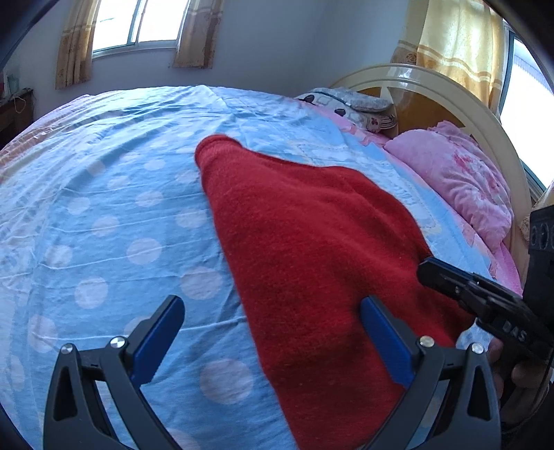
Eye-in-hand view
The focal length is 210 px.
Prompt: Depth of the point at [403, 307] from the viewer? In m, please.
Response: Approximately 0.117m.

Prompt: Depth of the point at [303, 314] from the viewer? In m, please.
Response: Approximately 0.097m.

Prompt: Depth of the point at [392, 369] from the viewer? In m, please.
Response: Approximately 0.064m.

